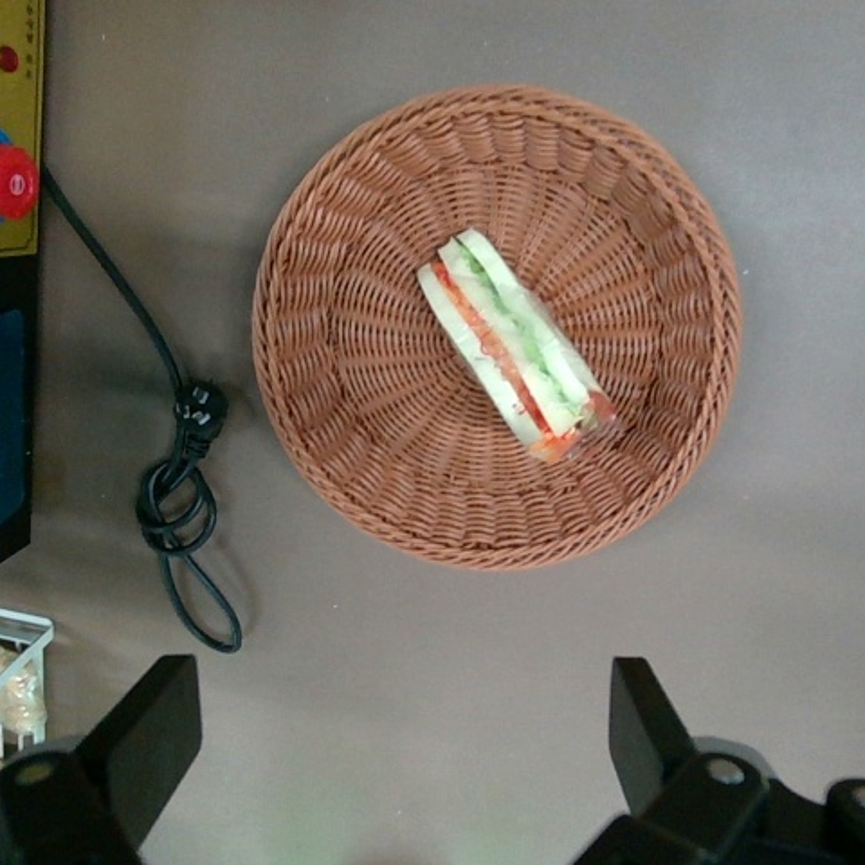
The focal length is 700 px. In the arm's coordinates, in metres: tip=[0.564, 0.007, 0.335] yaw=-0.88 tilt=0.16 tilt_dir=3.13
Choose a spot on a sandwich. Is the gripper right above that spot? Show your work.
Sandwich: at (536, 377)
Spot straight below the gripper: (493, 377)
Gap right in the image ≈ 0.029 m
Gap up in the image ≈ 0.024 m
Image right, in the arm's axes = (cos(yaw), sin(yaw)) = (cos(-0.88), sin(-0.88)) = (0.637, -0.771)
Image up, in the arm's axes = (-sin(yaw), cos(yaw)) = (0.771, 0.637)
Move = gap right · image right + gap up · image up = 0.029 · (0.637, -0.771) + 0.024 · (0.771, 0.637) = (0.037, -0.007) m
Target = tip + move = (0.564, 0.007) + (0.037, -0.007) = (0.601, 0.000) m
Distance to move = √(0.037² + (-0.007)²) = 0.038 m
Lined up (within 0.02 m)? 0.038 ≥ 0.02, so no
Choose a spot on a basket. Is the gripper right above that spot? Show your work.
Basket: at (382, 418)
Spot straight below the gripper: (493, 377)
Gap right in the image ≈ -0.077 m
Gap up in the image ≈ -0.027 m
Image right, in the arm's axes = (cos(yaw), sin(yaw)) = (cos(-0.88), sin(-0.88)) = (0.637, -0.771)
Image up, in the arm's axes = (-sin(yaw), cos(yaw)) = (0.771, 0.637)
Move = gap right · image right + gap up · image up = -0.077 · (0.637, -0.771) + (-0.027) · (0.771, 0.637) = (-0.070, 0.042) m
Target = tip + move = (0.564, 0.007) + (-0.070, 0.042) = (0.494, 0.049) m
Distance to move = √((-0.070)² + 0.042²) = 0.082 m
Lined up (within 0.02 m)? 0.082 ≥ 0.02, so no
